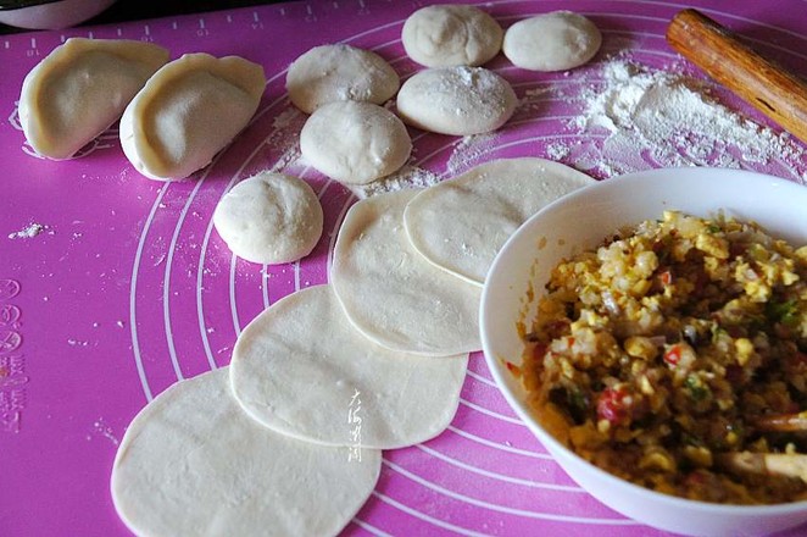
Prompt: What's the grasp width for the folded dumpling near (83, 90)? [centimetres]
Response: 5.3

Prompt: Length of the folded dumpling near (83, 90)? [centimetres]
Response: 8.6

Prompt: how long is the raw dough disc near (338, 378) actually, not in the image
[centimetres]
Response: 11.0

